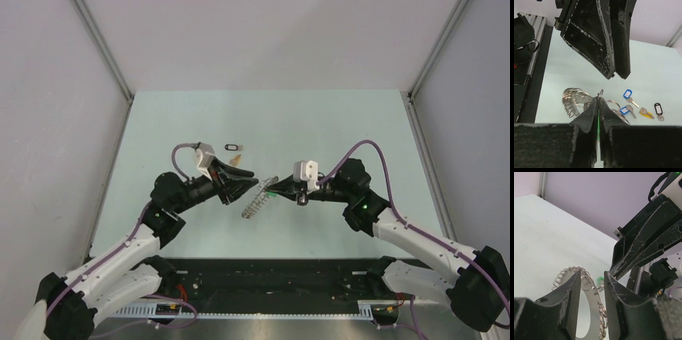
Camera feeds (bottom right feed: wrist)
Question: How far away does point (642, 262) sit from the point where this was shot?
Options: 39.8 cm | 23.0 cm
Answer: 23.0 cm

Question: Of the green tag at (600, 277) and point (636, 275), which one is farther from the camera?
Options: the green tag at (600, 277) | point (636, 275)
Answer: point (636, 275)

